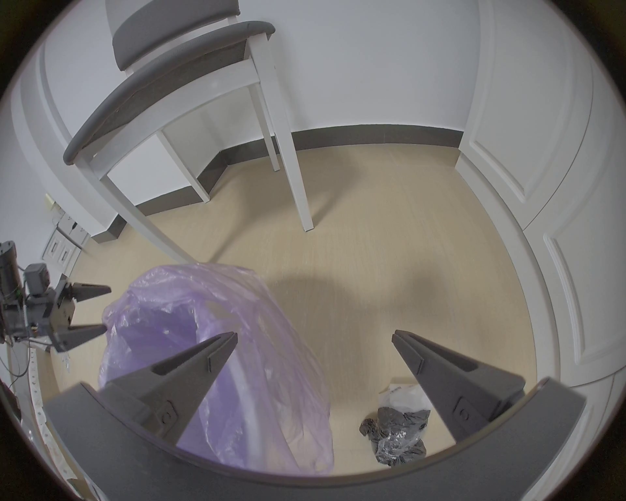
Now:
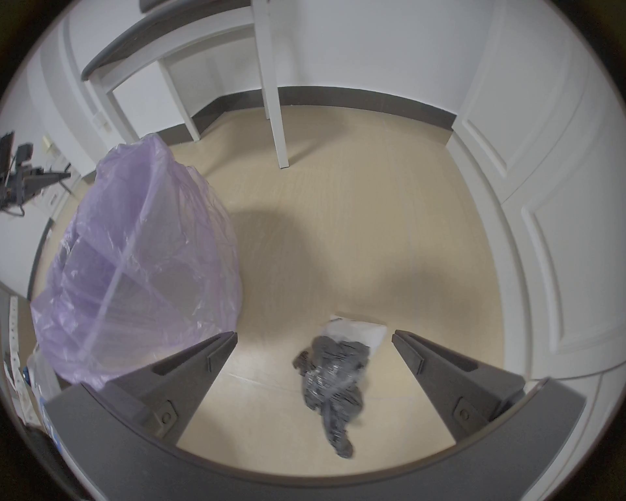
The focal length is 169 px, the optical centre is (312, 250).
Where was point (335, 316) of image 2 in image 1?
[394, 385]
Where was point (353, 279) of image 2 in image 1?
hidden
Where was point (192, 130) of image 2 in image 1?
[200, 191]
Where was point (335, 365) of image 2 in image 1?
[404, 431]
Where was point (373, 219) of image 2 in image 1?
[410, 275]
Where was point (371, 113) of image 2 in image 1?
[376, 146]
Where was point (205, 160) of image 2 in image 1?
[222, 226]
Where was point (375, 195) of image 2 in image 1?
[406, 248]
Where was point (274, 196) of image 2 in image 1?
[307, 266]
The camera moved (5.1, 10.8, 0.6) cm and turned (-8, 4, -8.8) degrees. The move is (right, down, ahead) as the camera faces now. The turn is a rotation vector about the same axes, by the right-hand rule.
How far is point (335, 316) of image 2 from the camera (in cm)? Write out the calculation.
Match in image 1: (394, 385)
Lens distortion: too large to triangulate
Estimated depth ≈ 27.7 cm
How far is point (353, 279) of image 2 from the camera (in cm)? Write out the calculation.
Match in image 1: hidden, so can't triangulate
Estimated depth ≈ 30.4 cm
